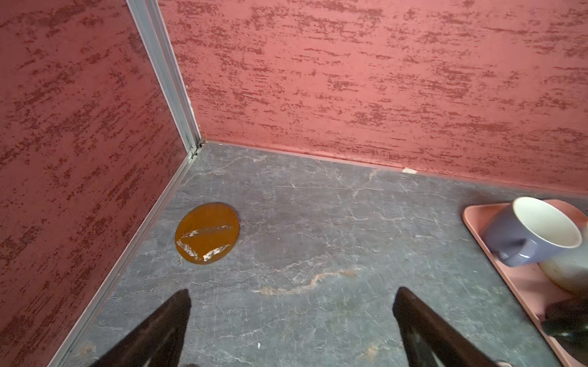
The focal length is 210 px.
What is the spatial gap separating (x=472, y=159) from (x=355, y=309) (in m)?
0.439

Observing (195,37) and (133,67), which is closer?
(133,67)

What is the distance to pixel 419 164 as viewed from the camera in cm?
52.6

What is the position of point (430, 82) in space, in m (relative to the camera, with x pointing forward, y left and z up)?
(0.383, -0.256, 0.172)

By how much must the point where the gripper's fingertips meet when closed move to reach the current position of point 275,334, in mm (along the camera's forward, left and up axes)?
(197, 22, -150)

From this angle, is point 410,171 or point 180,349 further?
point 410,171

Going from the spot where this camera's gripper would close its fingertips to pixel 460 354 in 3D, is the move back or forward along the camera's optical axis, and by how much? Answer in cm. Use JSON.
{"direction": "back", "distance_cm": 3.4}

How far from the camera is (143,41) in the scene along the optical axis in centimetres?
37.7

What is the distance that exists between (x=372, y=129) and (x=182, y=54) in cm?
42.8

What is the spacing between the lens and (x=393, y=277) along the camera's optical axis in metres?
0.347

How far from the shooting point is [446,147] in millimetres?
476

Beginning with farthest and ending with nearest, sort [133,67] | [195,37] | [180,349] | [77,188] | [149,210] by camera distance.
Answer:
[149,210] → [195,37] → [133,67] → [77,188] → [180,349]

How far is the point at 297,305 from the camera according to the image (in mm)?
315

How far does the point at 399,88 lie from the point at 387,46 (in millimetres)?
79

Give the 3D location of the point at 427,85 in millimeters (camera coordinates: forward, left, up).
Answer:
(387, -254, 169)

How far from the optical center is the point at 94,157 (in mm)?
320

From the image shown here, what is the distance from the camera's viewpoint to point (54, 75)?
0.847 feet

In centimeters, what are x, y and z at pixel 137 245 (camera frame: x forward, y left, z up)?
(36.2, 26.9, -10.4)

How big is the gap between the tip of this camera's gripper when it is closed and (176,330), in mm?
48

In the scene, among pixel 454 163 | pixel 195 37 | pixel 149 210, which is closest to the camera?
pixel 195 37

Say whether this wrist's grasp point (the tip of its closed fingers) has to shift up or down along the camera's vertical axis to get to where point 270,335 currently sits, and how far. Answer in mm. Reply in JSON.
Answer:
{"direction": "down", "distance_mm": 151}

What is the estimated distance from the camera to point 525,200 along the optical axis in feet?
1.151

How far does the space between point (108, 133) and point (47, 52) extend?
11.4cm

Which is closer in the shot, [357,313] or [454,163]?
[357,313]

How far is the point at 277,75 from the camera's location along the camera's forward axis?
41.8cm

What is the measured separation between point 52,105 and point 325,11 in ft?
1.307

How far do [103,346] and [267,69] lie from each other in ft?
1.569
